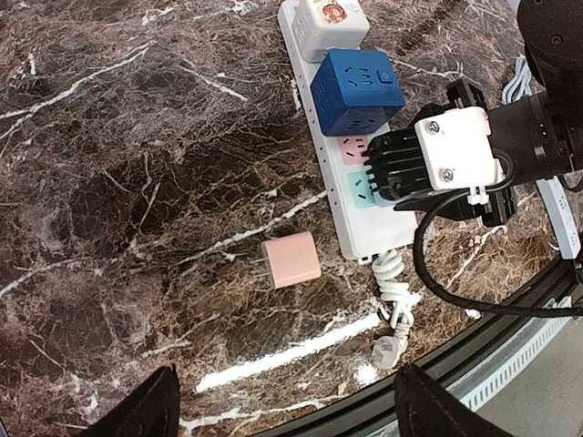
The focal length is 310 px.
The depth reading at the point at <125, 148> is 269mm.
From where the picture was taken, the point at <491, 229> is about 355mm away.
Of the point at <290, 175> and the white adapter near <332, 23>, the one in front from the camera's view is the white adapter near <332, 23>.
